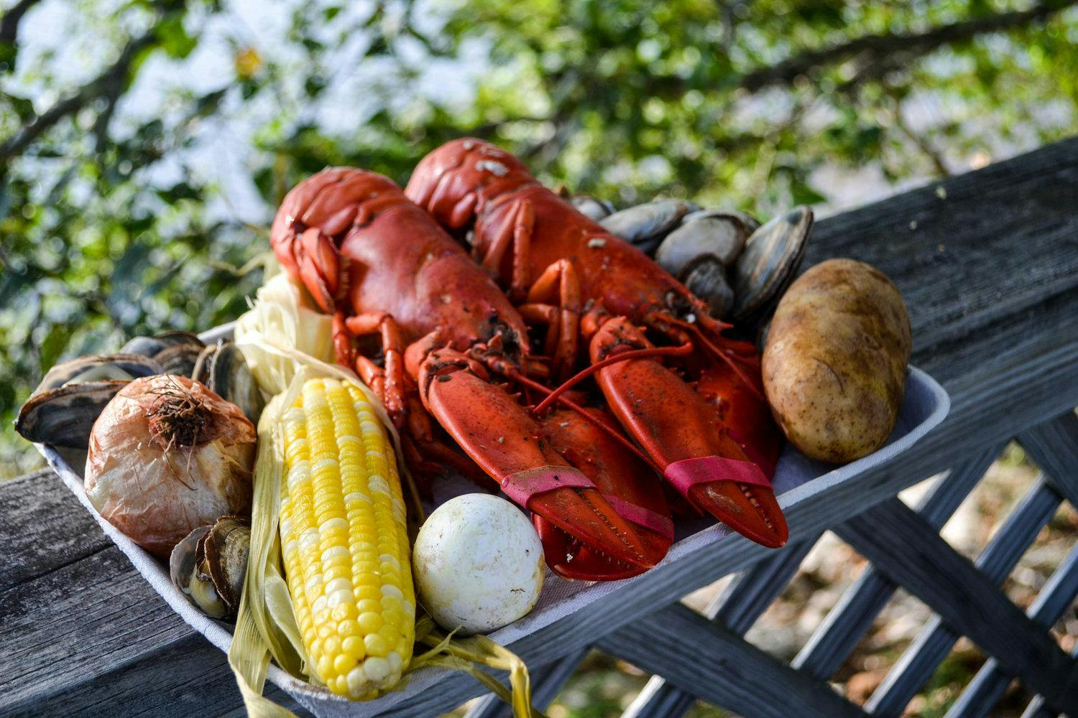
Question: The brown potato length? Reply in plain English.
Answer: It's 0.092 metres long.

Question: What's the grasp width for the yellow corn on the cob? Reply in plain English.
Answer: I'd say 0.050 metres.

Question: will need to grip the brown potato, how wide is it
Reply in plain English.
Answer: Somewhere near 0.065 metres.

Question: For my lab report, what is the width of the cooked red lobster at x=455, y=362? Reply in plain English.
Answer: The cooked red lobster at x=455, y=362: about 0.085 metres.

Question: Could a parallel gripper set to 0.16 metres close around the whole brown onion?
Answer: yes

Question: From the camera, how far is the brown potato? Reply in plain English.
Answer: Maybe 0.597 metres.

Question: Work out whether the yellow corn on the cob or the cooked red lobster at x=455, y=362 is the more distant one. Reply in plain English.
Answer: It's the cooked red lobster.

